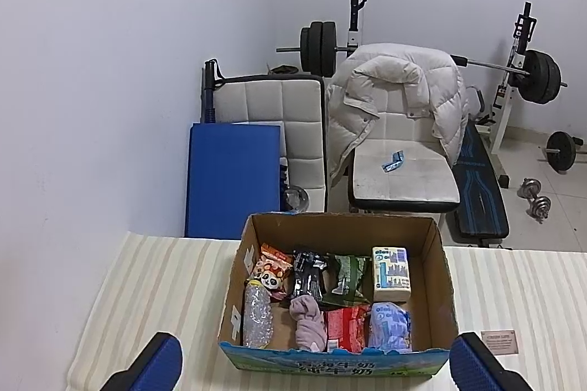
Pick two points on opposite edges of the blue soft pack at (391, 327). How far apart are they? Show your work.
Physical size ≈ 6.9 cm
Endpoints: (369, 327), (411, 327)
Size in pixels = 411 − 369 = 42 px
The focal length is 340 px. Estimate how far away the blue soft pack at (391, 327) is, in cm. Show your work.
Depth = focal length × physical size / size in pixels = 340 × 6.9 / 42 = 55.9 cm
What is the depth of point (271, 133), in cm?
106.3
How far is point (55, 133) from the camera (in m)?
0.454
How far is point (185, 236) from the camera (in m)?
1.029
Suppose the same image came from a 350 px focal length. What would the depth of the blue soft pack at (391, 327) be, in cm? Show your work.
Depth = focal length × physical size / size in pixels = 350 × 6.9 / 42 = 57.5 cm
